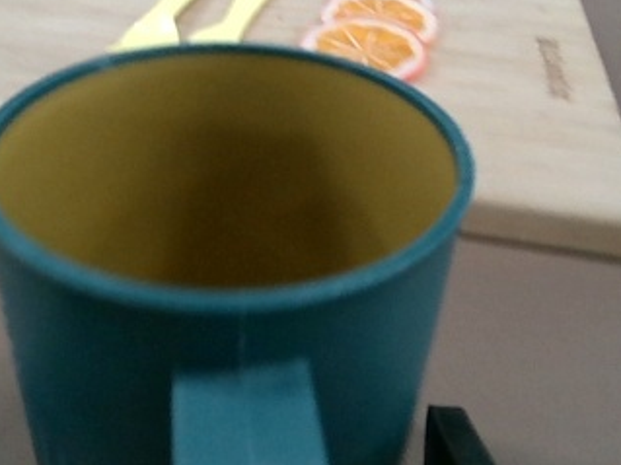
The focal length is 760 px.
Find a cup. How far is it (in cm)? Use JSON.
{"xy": [224, 222], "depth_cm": 16.6}
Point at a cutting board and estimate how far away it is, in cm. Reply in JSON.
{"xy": [512, 69], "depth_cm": 34.5}
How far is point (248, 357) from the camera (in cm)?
9.3
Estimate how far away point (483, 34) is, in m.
0.379
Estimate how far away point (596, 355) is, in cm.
21.7
